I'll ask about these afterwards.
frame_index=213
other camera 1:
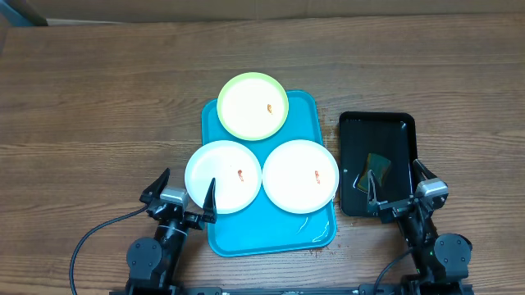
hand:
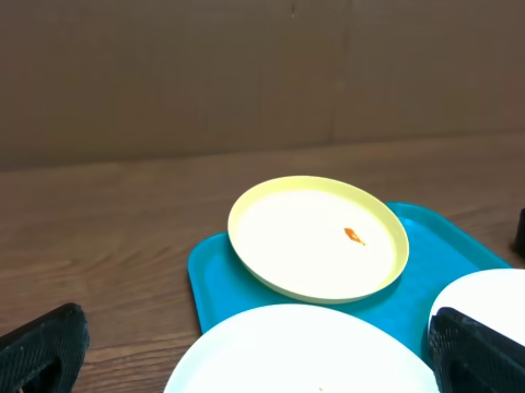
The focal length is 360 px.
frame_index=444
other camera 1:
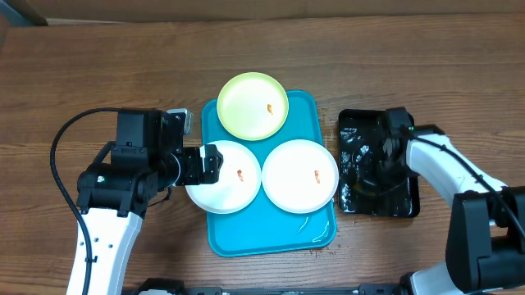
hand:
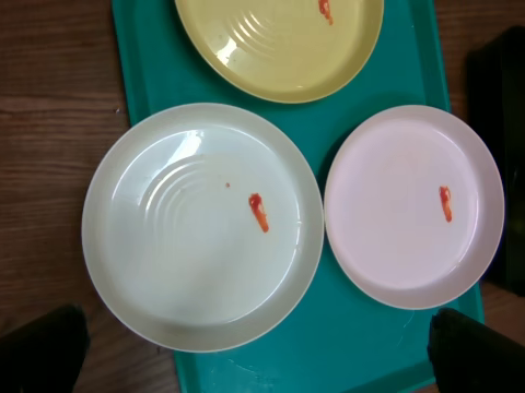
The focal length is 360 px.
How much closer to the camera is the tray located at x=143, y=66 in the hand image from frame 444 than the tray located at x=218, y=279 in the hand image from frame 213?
63 millimeters
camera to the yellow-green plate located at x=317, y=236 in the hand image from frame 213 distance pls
roughly 389 millimeters
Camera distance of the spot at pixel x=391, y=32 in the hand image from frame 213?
roughly 594 millimeters
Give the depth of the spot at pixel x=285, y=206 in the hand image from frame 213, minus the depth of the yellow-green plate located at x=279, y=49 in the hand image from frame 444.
108 millimeters
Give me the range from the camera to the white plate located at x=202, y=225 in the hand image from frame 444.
roughly 282 millimeters
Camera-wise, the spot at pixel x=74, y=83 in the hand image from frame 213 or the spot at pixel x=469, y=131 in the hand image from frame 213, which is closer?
the spot at pixel x=74, y=83 in the hand image from frame 213
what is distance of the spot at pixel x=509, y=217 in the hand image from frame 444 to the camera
roughly 391 millimeters
